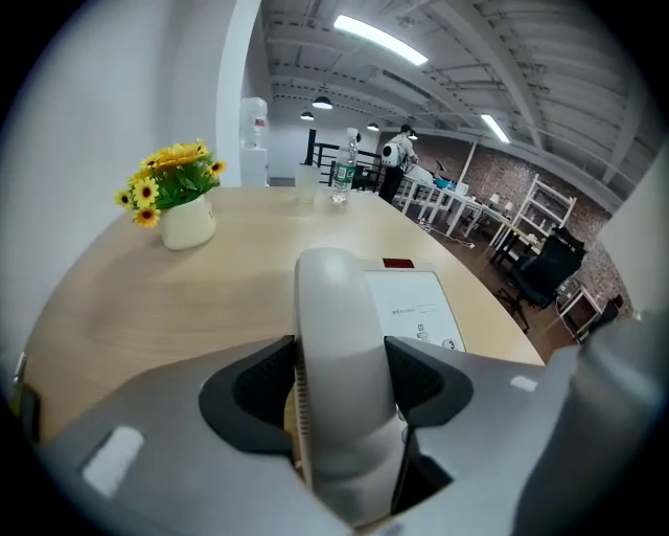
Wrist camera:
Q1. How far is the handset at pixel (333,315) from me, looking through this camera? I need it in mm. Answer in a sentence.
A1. The z-distance from the camera to the handset at pixel (333,315) is 88 millimetres.

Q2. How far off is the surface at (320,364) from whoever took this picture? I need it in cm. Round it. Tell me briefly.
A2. The surface at (320,364) sits 7 centimetres from the camera.

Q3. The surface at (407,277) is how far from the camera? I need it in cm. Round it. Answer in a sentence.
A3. The camera is separated from the surface at (407,277) by 15 centimetres.

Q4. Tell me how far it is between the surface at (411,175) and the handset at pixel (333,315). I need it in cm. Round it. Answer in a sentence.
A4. A string stretched from the surface at (411,175) to the handset at pixel (333,315) would measure 327 centimetres.

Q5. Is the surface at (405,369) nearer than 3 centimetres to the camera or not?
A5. Nope.

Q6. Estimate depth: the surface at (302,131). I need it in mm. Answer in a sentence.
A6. From the viewpoint of this photo, the surface at (302,131) is 3962 millimetres away.

